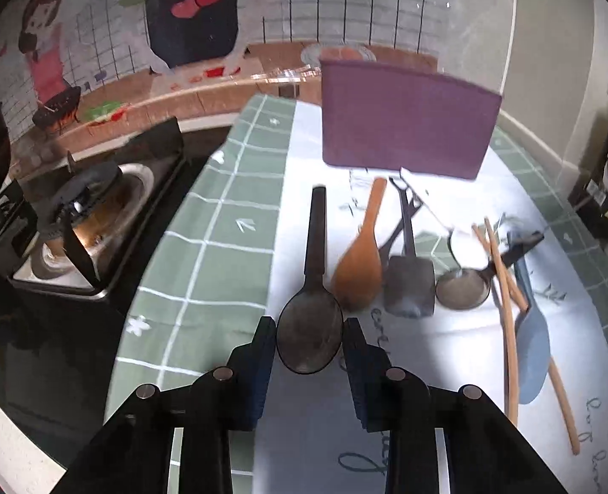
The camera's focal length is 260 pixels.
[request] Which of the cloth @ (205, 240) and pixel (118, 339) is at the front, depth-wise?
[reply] pixel (118, 339)
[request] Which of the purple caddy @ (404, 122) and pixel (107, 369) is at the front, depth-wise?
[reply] pixel (107, 369)
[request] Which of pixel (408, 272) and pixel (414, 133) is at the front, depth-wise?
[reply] pixel (408, 272)
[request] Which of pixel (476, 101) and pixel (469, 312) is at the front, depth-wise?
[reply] pixel (469, 312)
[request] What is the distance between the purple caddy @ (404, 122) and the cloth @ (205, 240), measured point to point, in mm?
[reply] around 201mm
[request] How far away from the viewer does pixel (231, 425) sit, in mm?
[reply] around 59mm
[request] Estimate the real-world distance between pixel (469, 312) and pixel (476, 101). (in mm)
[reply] around 196mm
